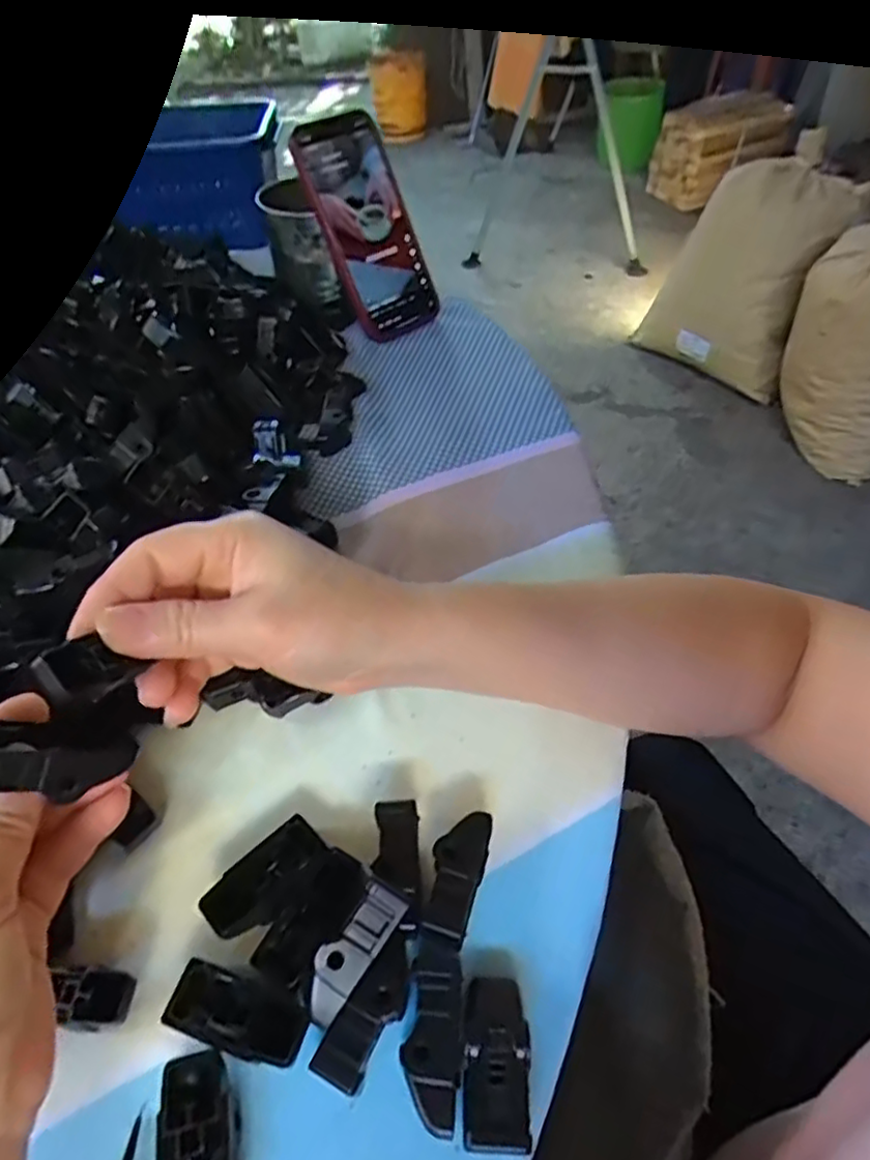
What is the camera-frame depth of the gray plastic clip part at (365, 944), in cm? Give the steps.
Edges: (399, 894), (312, 1021)
Actual size across the view ≈ 5.3 cm
Size in pixels = √((399 - 312)² + (1021 - 894)²) = 154 px
Focal length ≈ 660 px
Depth = focal length · actual size / size in pixels = 660 · 5.3 / 154 = 22.7 cm
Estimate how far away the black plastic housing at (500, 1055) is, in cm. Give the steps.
Edges: (497, 977), (496, 1153)
Actual size across the view ≈ 6.0 cm
Size in pixels = √((497 - 496)² + (1153 - 977)²) = 176 px
Depth = focal length · actual size / size in pixels = 660 · 6.0 / 176 = 22.5 cm
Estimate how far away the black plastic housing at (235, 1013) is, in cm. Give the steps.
Edges: (176, 986), (302, 1042)
Actual size across the view ≈ 4.9 cm
Size in pixels = √((302 - 176)² + (1042 - 986)²) = 138 px
Depth = focal length · actual size / size in pixels = 660 · 4.9 / 138 = 23.4 cm
